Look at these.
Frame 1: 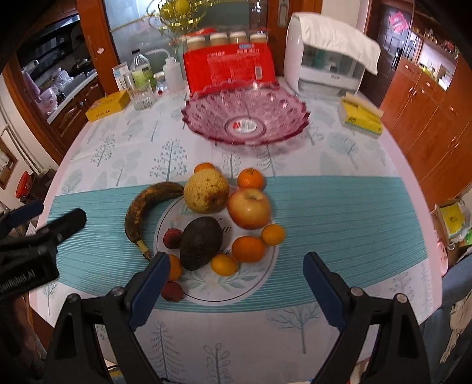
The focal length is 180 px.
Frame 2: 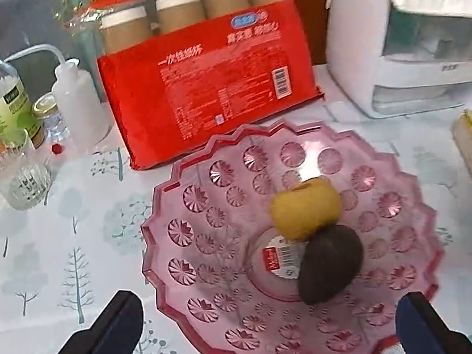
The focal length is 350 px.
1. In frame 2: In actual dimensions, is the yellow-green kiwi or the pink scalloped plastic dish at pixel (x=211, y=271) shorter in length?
The yellow-green kiwi.
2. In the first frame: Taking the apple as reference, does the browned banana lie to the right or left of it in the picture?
Left.
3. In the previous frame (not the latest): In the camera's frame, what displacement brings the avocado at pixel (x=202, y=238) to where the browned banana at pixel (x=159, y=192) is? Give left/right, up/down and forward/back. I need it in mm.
Left by 89 mm, up by 64 mm and forward by 61 mm.
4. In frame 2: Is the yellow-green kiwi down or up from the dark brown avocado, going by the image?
Up.
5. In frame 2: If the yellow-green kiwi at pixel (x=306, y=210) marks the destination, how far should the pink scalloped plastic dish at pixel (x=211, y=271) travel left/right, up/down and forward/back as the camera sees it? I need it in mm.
Right by 91 mm, up by 60 mm and back by 4 mm.
